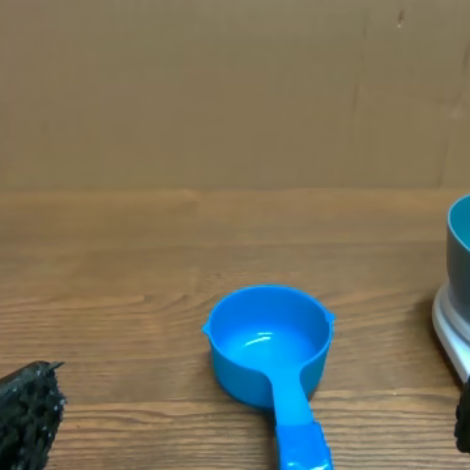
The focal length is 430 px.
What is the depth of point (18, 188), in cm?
58.6
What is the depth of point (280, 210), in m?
0.556
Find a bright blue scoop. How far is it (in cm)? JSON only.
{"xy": [268, 328], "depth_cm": 34.0}
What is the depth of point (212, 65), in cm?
53.1
